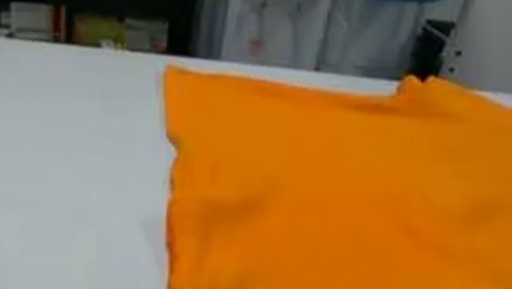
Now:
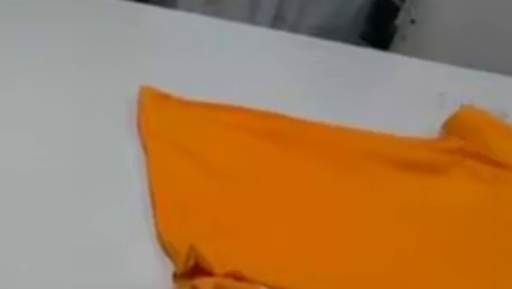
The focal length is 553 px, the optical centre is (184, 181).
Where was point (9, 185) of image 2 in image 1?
[63, 214]
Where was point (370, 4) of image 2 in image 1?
[414, 41]
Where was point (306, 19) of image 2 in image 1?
[349, 60]
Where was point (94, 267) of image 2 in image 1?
[135, 277]
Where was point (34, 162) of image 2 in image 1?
[84, 194]
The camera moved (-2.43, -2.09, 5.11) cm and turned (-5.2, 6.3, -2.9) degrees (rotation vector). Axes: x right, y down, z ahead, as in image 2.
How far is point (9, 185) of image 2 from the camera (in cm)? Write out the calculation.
In image 1: (63, 214)
Lens distortion: small
With the camera's turn undone = (63, 214) rotated by (5.2, -6.3, 2.9) degrees = (-3, 156)
Disparity in y = 156 - 185 = -29 px
Pixels from centre = 156 - 181 = -25 px
Depth = (focal length * move down - pixels from centre * move ahead) / disparity = (553 * (-2.09) - (-25) * 5.11) / (-29) = (-1155.77 - (-127.75)) / (-29) = -1028.02 / (-29) = 35.4 cm
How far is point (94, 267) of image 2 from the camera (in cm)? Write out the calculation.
In image 1: (135, 277)
Lens distortion: small
With the camera's turn undone = (135, 277) rotated by (5.2, -6.3, 2.9) degrees = (70, 223)
Disparity in y = 223 - 267 = -44 px
Pixels from centre = 223 - 181 = 42 px
Depth = (focal length * move down - pixels from centre * move ahead) / disparity = (553 * (-2.09) - 42 * 5.11) / (-44) = (-1155.77 - 214.62) / (-44) = -1370.39 / (-44) = 31.1 cm
